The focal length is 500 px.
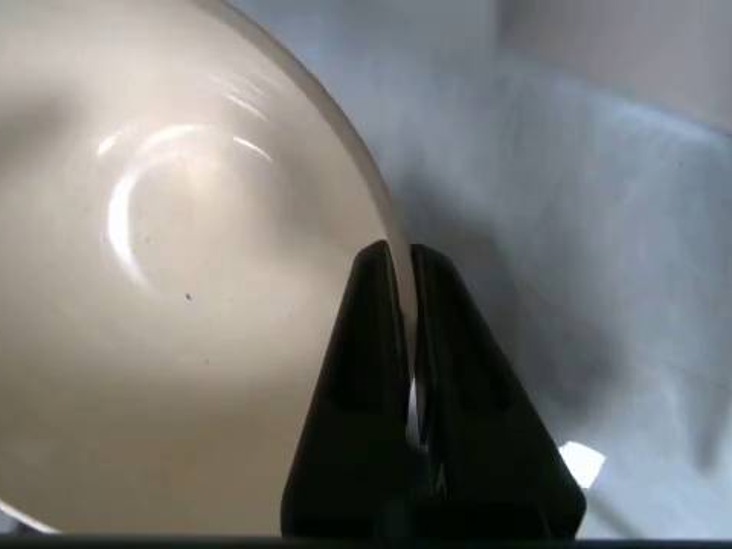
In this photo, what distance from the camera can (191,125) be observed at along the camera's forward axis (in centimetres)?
14.2

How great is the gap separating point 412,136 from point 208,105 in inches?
21.22

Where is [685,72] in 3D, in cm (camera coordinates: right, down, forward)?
(29.4, -18.6, 45.5)

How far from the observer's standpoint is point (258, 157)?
144 millimetres

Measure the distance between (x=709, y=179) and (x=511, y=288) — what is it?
249mm

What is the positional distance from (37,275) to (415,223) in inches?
21.47

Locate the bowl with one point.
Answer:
[139, 260]

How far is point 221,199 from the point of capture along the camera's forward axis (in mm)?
152

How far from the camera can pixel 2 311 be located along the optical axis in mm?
153

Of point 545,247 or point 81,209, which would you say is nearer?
point 81,209

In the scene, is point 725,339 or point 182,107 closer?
point 182,107

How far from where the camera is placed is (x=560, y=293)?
0.62 m

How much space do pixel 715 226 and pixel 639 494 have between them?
33.4cm

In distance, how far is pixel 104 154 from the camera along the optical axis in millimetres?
151

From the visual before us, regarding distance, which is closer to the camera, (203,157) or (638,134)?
(203,157)

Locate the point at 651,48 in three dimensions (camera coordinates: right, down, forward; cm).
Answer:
(26.5, -21.0, 45.9)

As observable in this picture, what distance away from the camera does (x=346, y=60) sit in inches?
25.97

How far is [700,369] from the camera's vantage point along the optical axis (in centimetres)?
57.0
